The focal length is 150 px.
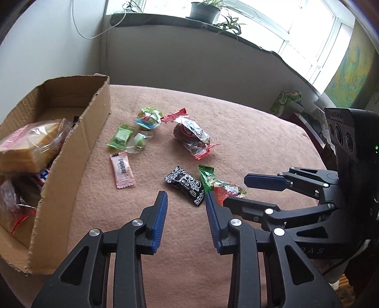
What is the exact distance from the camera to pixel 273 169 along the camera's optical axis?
0.768ft

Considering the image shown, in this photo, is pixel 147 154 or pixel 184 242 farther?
pixel 147 154

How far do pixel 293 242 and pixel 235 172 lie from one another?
0.512 ft

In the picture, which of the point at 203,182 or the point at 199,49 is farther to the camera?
the point at 199,49

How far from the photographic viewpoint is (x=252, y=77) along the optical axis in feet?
2.253

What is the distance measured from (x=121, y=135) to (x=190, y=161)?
10.2 cm

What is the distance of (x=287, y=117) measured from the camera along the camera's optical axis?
0.800 m

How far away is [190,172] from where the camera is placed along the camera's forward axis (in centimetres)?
18.4

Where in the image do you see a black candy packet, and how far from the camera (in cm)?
(186, 186), 16.2 cm

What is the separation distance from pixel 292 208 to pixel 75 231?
30.3 centimetres

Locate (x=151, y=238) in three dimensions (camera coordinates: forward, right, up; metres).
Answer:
(0.069, -0.020, -0.044)

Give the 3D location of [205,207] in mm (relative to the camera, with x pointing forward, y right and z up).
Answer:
(158, 21, -58)

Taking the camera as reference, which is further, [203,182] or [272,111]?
[272,111]

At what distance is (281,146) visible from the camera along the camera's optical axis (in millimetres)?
290

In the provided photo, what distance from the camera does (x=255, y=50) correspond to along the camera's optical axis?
1.793 feet

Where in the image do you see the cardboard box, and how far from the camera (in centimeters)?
(78, 151), 12.0 centimeters

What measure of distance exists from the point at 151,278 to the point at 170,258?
0.029 metres

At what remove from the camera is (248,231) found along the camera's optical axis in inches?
2.64

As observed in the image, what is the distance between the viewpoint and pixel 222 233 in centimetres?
7.1

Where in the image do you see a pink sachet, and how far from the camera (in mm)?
[121,169], 157 mm
